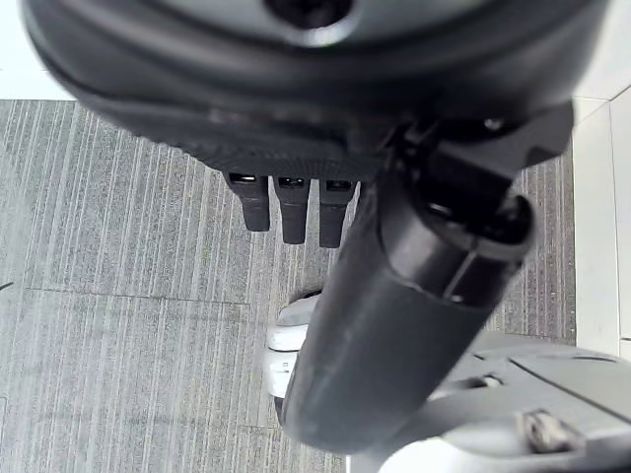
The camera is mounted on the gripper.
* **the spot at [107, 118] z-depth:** 6 centimeters
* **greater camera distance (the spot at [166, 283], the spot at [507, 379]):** the spot at [166, 283]
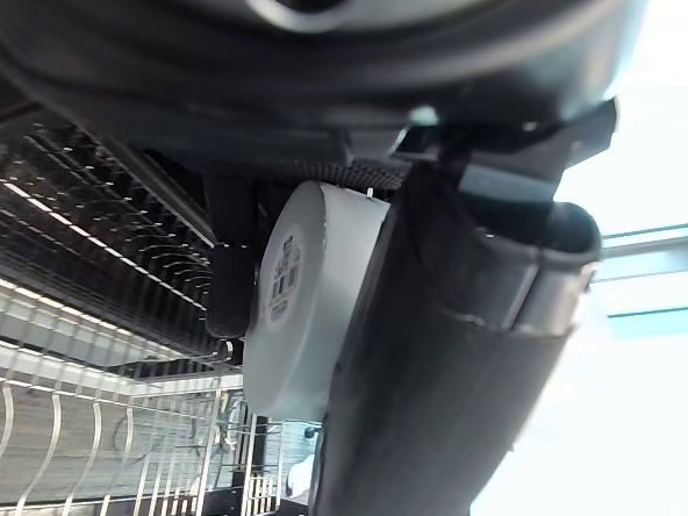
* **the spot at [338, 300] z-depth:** 9 centimeters
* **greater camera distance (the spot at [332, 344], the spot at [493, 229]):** the spot at [332, 344]
